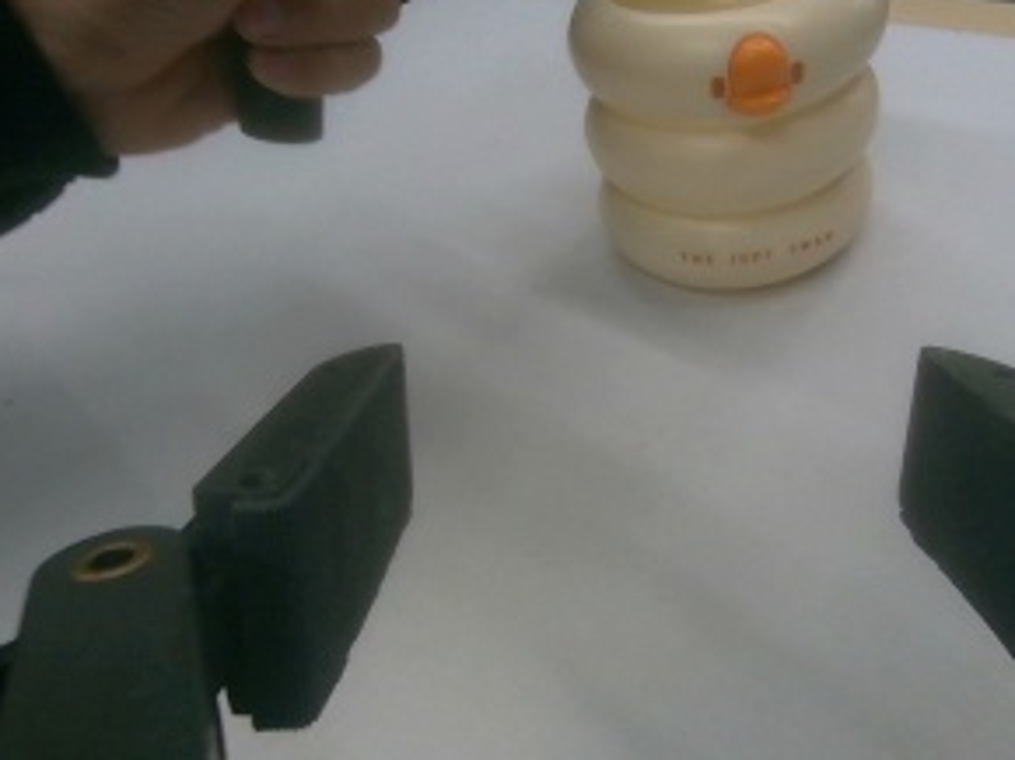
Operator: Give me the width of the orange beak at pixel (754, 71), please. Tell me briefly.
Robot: That'd be about 20 mm.
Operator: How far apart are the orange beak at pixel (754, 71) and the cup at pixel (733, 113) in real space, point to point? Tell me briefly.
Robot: Around 15 mm, point to point.
